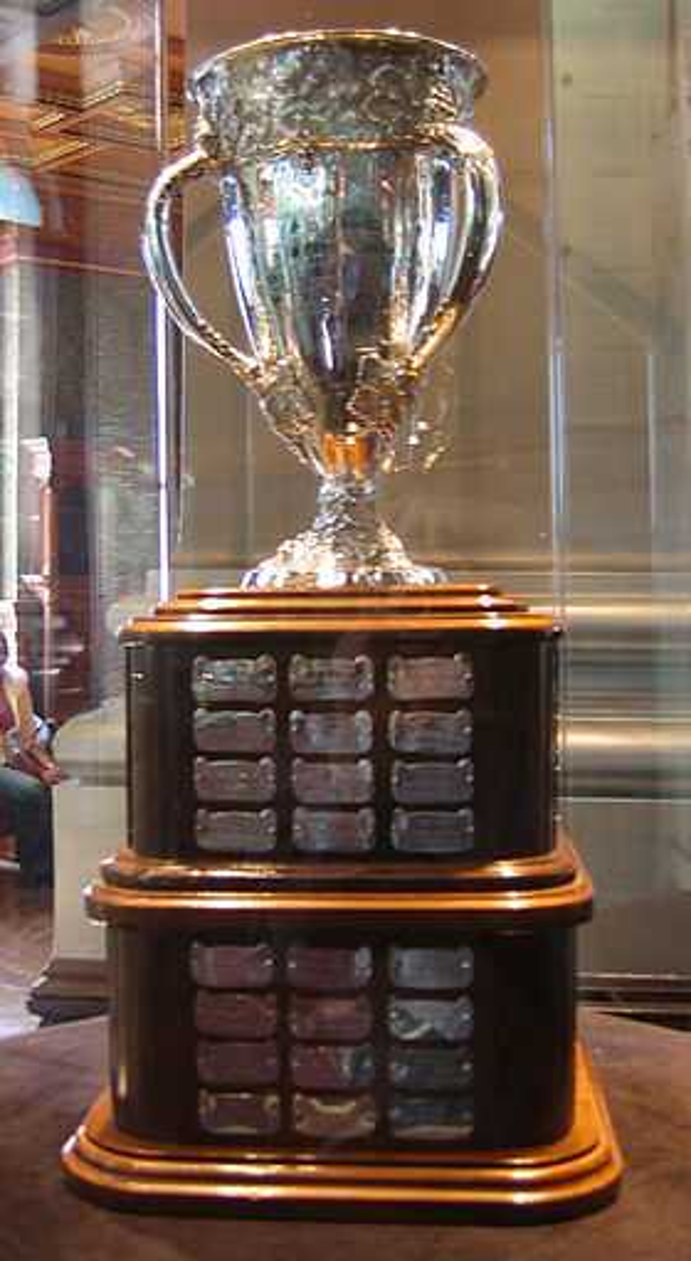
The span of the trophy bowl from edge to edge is 21 centimeters.
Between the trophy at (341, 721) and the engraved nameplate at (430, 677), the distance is 5 centimeters.
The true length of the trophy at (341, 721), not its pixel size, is 60 centimeters.
